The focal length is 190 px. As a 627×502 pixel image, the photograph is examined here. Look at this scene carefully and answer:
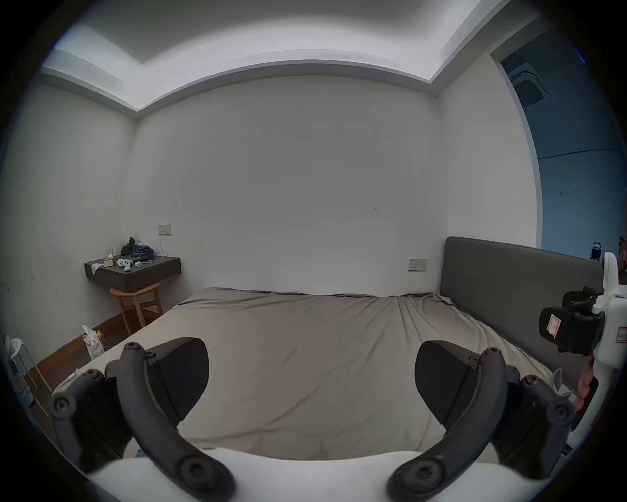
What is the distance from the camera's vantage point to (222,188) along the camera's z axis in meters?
1.275

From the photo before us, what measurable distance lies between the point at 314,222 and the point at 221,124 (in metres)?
1.164

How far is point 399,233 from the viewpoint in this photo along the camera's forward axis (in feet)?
4.280

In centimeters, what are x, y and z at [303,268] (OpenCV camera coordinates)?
(-7.2, 12.1, 135.4)

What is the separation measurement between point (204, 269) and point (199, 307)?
447 millimetres

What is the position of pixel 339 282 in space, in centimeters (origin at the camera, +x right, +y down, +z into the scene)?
(19.0, 23.3, 136.8)

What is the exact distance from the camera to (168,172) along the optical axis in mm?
1249

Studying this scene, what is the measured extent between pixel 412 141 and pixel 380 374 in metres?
1.586

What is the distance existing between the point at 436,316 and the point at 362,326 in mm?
517

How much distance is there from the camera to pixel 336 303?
123.5cm

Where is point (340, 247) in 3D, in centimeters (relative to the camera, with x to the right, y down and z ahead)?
(19.5, -3.2, 132.8)

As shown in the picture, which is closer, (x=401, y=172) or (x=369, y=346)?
(x=369, y=346)

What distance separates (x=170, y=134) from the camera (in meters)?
1.191

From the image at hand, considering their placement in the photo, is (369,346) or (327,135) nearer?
(369,346)

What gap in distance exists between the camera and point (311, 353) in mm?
704

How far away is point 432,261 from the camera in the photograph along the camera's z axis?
1332 millimetres

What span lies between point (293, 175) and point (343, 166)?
14.68 inches

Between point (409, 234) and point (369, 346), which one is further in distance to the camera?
point (409, 234)

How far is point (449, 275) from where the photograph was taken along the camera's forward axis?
120.7 centimetres

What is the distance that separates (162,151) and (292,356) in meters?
2.015

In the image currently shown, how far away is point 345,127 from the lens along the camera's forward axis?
3.918ft
